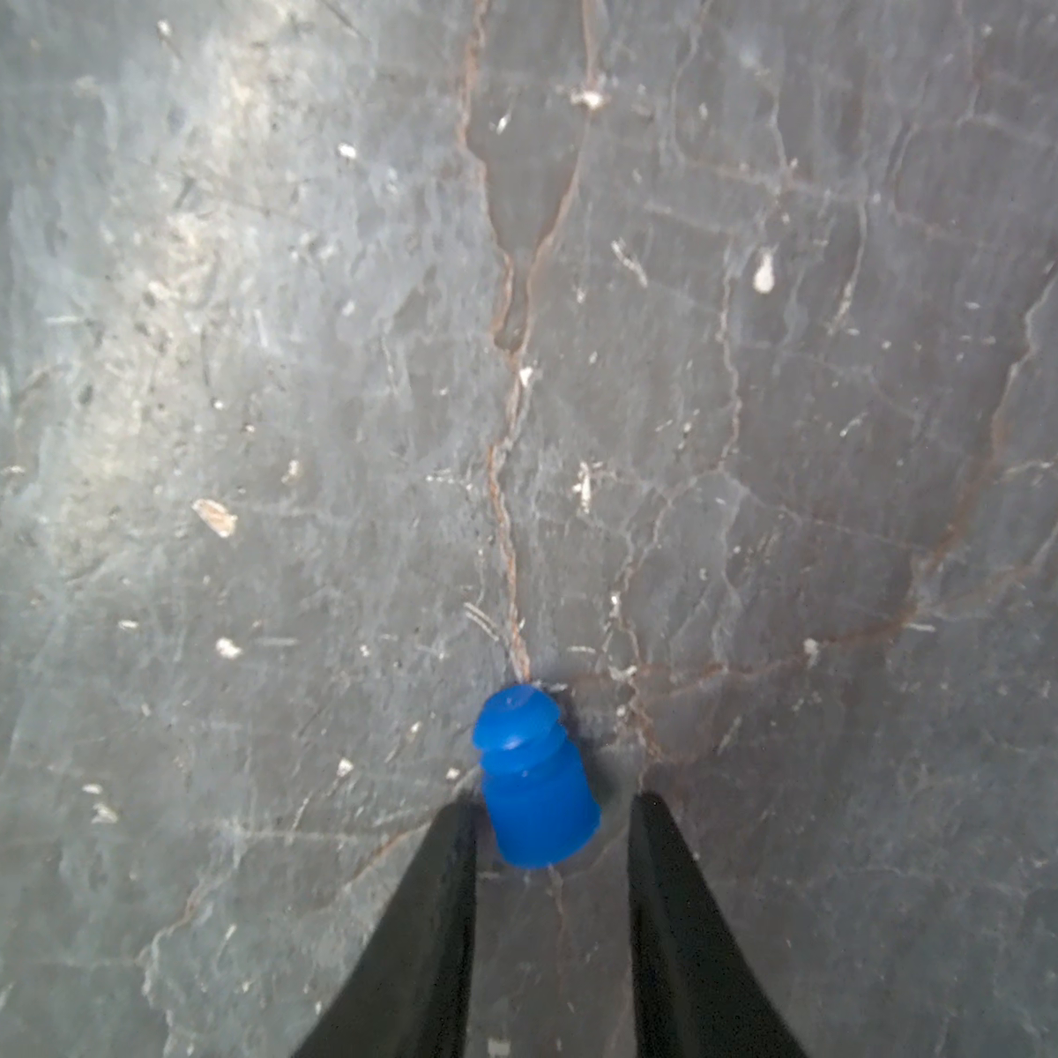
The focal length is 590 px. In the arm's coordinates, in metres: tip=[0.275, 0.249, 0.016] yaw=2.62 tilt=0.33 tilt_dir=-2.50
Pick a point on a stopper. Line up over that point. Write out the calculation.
Stopper: at (531, 778)
Spot straight below the gripper: (546, 850)
Error right in the picture ≈ -0.004 m
Error up in the picture ≈ 0.014 m
Picture right, in the arm's axes = (cos(yaw), sin(yaw)) = (cos(2.62), sin(2.62)) = (-0.867, 0.498)
Picture up, in the arm's axes = (-sin(yaw), cos(yaw)) = (-0.498, -0.867)
Move = error right · picture right + error up · picture up = -0.004 · (-0.867, 0.498) + 0.014 · (-0.498, -0.867) = (-0.004, -0.014) m
Target = tip + move = (0.275, 0.249) + (-0.004, -0.014) = (0.271, 0.235) m
Length of the move = √((-0.004)² + (-0.014)²) = 0.015 m
Lined up before moving (within 0.02 m)? 0.015 < 0.02, so yes
